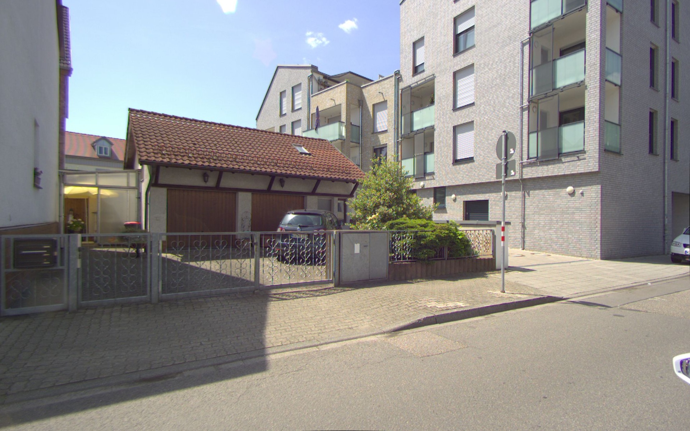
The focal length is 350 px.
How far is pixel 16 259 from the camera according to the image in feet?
16.0

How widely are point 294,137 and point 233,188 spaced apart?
5.35 m

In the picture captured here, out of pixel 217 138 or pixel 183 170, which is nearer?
pixel 183 170

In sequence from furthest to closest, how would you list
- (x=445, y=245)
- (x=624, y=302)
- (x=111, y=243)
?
1. (x=111, y=243)
2. (x=445, y=245)
3. (x=624, y=302)

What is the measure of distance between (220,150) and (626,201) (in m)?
16.8

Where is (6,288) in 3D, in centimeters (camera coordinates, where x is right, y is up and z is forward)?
(-554, -111, 575)

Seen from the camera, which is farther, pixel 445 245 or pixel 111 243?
pixel 111 243

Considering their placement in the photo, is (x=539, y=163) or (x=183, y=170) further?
(x=539, y=163)

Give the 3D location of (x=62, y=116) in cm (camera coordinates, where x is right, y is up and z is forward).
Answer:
(-1410, 482, 1748)

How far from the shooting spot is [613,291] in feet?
26.2

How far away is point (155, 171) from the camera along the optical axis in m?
11.8

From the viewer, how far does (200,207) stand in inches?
519

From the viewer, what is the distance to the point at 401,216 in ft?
32.2

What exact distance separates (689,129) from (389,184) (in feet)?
66.3

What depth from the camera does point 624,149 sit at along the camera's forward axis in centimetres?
1512

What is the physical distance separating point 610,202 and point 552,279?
306 inches

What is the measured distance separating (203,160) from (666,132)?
22324 millimetres

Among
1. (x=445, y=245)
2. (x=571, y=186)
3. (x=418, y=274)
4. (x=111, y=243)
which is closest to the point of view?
(x=418, y=274)

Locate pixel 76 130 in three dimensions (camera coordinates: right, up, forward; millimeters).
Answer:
(-31534, 9749, 41115)

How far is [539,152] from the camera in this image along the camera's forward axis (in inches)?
604

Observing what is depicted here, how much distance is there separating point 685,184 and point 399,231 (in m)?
19.7

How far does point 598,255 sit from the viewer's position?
13.8 metres

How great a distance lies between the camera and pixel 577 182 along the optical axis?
1427 centimetres
